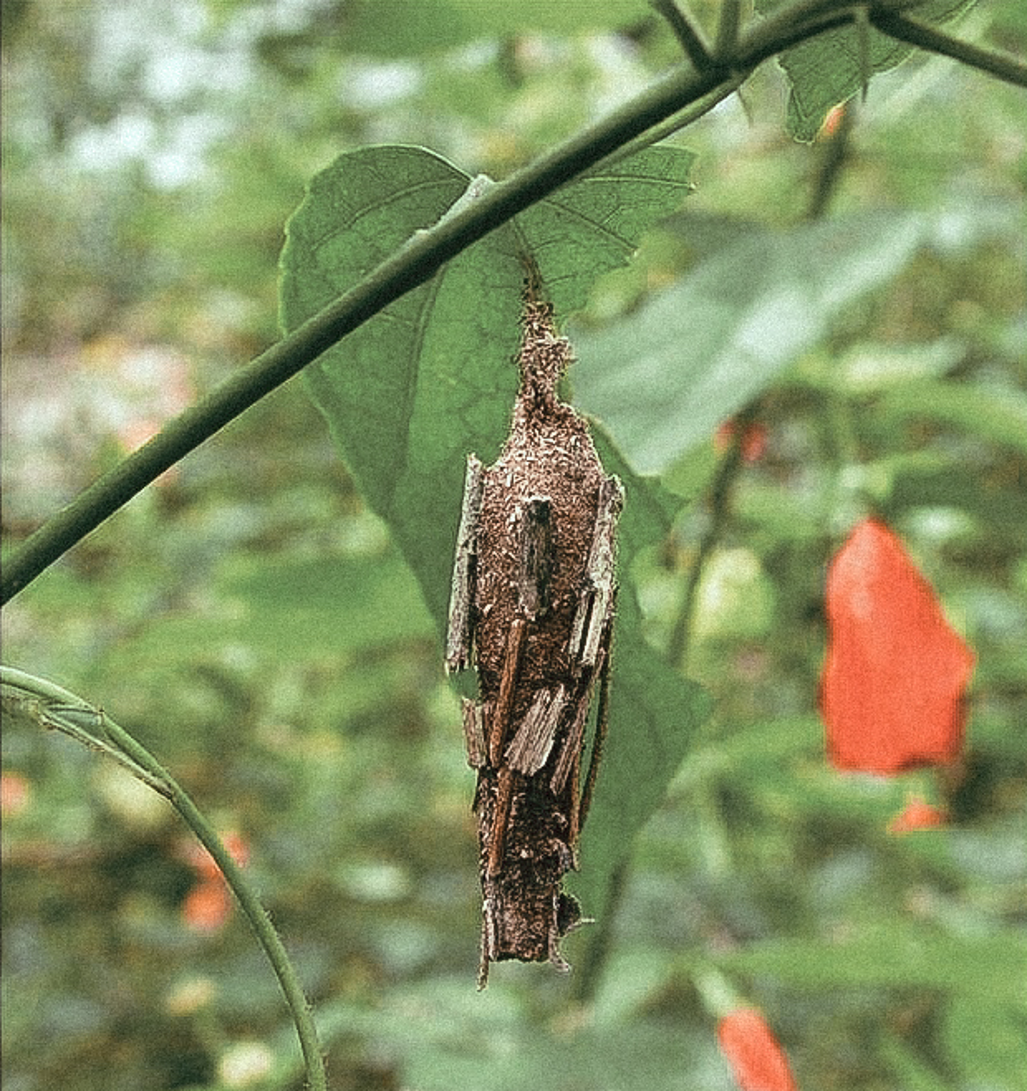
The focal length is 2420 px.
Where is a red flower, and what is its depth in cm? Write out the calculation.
Location: (890, 663)
Opposite edges: (870, 520), (903, 768)
Size in the image = √((903 - 870)² + (768 - 520)²) = 250 px
Real size ≈ 2.5 cm
Depth = focal length · real size / size in the image = 2420 · 2.5 / 250 = 24.2 cm
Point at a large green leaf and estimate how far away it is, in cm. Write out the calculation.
Location: (471, 391)
Opposite edges: (391, 148), (630, 843)
Size in the image = √((630 - 391)² + (843 - 148)²) = 735 px
Real size ≈ 4.9 cm
Depth = focal length · real size / size in the image = 2420 · 4.9 / 735 = 16.1 cm
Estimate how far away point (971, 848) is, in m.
0.333
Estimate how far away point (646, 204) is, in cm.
15.3
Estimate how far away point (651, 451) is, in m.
0.211
